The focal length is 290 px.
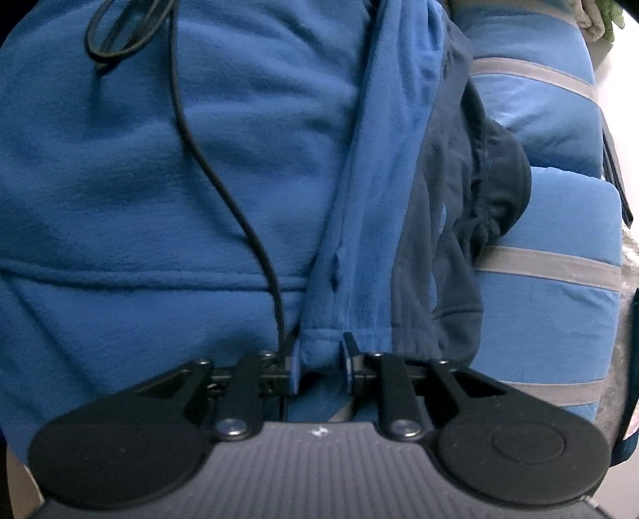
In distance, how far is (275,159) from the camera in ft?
0.48

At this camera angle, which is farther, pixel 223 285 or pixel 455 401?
pixel 223 285

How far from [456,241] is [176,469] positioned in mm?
402

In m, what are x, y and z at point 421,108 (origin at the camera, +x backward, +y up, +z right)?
(-0.233, 0.146, 0.095)

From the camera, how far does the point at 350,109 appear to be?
0.19m

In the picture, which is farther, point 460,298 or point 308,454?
point 460,298

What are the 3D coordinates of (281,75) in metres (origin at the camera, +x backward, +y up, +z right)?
(-0.143, 0.110, -0.021)

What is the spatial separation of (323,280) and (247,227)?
0.160 ft

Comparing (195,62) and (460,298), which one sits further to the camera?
(460,298)

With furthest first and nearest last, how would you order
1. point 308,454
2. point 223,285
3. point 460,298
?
point 460,298 > point 223,285 > point 308,454

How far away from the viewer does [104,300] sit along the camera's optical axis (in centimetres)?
9.2

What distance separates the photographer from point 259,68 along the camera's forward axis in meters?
0.13

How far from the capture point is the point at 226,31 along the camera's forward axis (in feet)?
0.38

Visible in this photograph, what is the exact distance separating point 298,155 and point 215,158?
0.05 meters

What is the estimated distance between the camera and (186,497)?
34mm

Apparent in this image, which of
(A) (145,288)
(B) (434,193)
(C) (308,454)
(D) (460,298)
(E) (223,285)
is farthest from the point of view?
(D) (460,298)

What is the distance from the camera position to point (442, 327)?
34.0cm

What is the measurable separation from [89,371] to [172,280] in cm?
5.3

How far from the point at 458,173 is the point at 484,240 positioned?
105mm

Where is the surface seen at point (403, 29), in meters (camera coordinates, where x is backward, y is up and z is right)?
(-0.223, 0.247, 0.089)

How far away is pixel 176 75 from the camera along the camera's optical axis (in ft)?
0.34

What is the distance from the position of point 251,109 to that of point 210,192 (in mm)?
50

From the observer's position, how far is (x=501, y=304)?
16.29 inches
